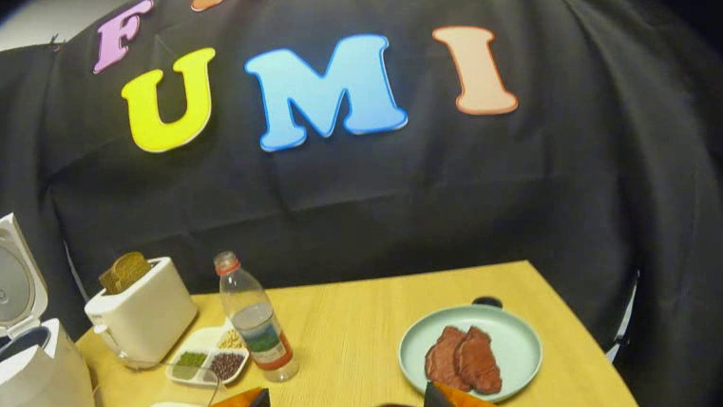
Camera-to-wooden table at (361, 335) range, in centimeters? around 45.7 centimeters
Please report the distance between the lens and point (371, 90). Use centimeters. around 68.2 centimeters
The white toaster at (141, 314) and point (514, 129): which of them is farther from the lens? point (514, 129)
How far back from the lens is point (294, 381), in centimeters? around 36.3 centimeters
